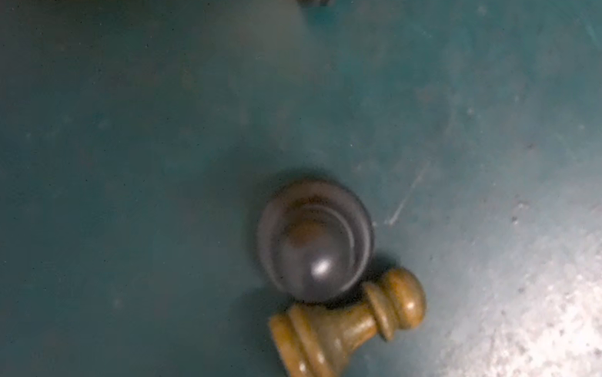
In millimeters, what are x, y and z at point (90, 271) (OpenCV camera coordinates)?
(-35, 15, 100)

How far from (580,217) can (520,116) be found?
0.022 meters

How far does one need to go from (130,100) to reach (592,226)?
0.287 feet

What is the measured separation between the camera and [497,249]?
0.095 meters

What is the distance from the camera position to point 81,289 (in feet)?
0.328

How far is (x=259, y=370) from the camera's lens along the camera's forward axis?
0.098 metres

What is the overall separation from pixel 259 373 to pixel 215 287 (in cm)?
1.7

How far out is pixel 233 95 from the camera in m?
0.099

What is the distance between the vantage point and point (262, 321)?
98 mm

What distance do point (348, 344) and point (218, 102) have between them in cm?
4.5

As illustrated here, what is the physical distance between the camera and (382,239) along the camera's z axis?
3.81 inches

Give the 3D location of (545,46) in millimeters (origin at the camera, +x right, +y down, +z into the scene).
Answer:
(46, -25, 96)

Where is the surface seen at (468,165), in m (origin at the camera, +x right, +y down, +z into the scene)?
(0.032, -0.004, 0.096)

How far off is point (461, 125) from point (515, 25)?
20 millimetres

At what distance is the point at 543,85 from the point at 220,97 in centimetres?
5.9

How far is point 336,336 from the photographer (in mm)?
86

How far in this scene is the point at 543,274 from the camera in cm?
9.4

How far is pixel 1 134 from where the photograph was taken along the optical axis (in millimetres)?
101
